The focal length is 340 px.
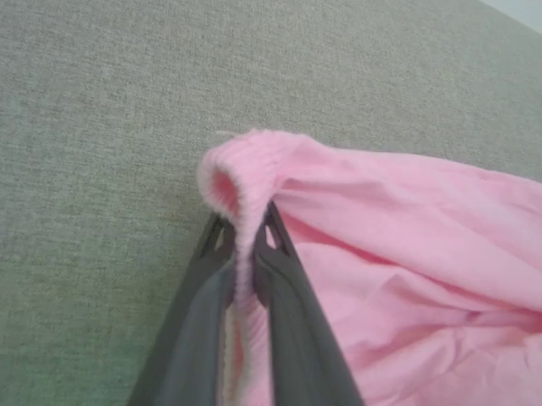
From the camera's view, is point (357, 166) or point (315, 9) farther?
point (315, 9)

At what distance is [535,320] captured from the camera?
0.629 ft

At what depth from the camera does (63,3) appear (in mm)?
139

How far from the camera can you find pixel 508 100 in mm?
279

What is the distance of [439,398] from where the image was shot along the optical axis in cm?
15.2

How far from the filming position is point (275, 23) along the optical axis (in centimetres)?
19.3

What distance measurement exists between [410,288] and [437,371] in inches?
1.42

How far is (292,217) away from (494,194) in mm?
136

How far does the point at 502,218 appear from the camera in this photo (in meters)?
0.20

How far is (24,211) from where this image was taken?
4.26 inches

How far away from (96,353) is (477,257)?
173 mm

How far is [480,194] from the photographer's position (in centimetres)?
19.9

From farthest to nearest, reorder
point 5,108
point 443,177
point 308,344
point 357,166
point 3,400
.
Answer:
point 443,177, point 357,166, point 5,108, point 3,400, point 308,344

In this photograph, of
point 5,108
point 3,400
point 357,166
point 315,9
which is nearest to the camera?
point 3,400

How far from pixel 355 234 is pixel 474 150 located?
0.440 ft

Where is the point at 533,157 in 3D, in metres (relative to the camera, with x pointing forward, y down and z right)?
(0.263, -0.034, 0.190)

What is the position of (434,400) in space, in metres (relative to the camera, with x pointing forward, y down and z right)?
(0.151, 0.082, 0.067)

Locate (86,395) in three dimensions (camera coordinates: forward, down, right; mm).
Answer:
(104, 62, -59)

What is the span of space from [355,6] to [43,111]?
213 mm

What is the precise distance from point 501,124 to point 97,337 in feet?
0.94

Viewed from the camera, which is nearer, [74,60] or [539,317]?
[74,60]

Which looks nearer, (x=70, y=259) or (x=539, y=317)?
(x=70, y=259)

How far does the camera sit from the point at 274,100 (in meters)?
0.17
